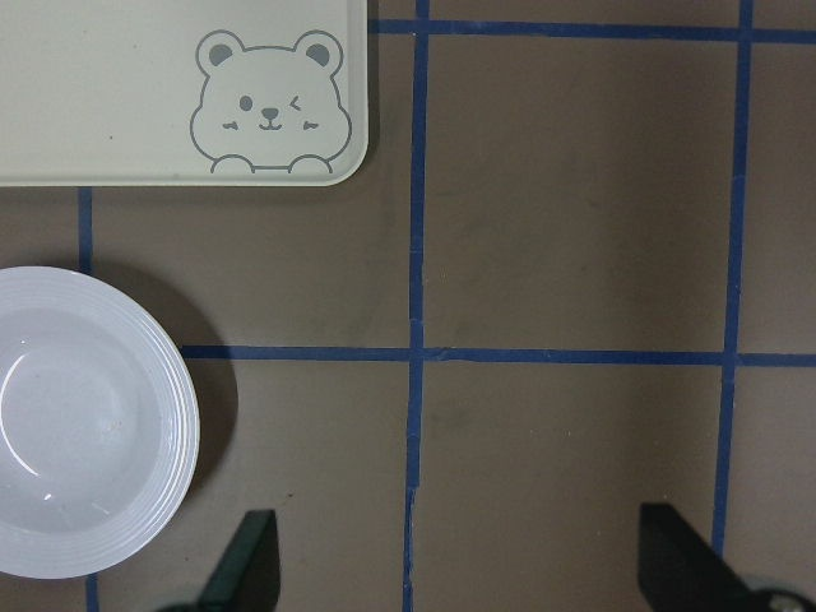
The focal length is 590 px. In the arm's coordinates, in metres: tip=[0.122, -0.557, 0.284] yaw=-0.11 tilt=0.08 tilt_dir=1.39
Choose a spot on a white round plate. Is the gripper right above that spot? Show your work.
White round plate: at (100, 411)
Where the gripper would land: (426, 379)
Offset right in the picture ≈ -0.239 m
Offset up in the picture ≈ -0.018 m
Picture right, in the arm's axes = (cos(yaw), sin(yaw)) = (cos(-0.11), sin(-0.11)) = (0.994, -0.110)
Picture up, in the arm's axes = (-sin(yaw), cos(yaw)) = (0.110, 0.994)
Move = offset right × picture right + offset up × picture up = -0.239 × (0.994, -0.110) + (-0.018) × (0.110, 0.994) = (-0.240, 0.008) m
Goal = tip + move = (0.122, -0.557) + (-0.240, 0.008) = (-0.118, -0.549) m
Length of the move = √((-0.240)² + 0.008²) = 0.240 m
Lined up (within 0.02 m)? 0.240 ≥ 0.02, so no
